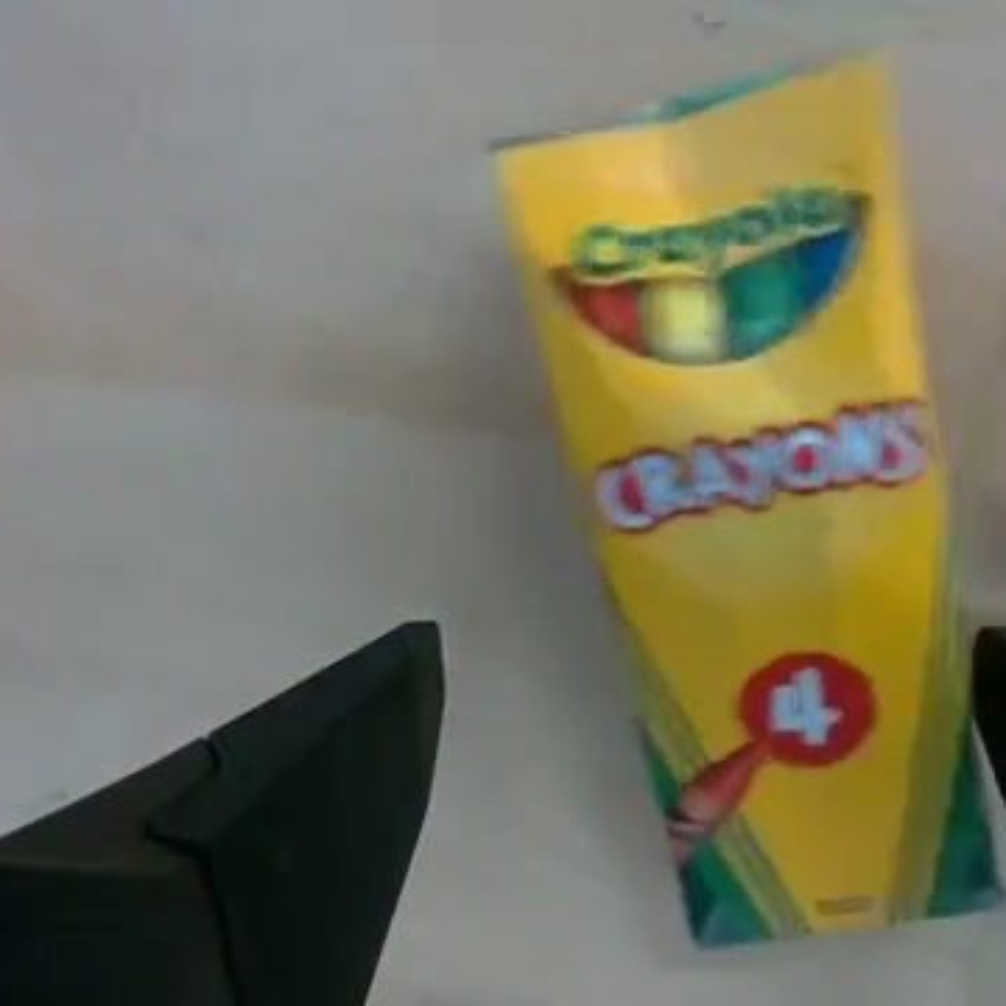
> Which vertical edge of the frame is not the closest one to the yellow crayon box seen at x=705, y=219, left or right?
left
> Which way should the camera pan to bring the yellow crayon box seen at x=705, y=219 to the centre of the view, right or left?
right
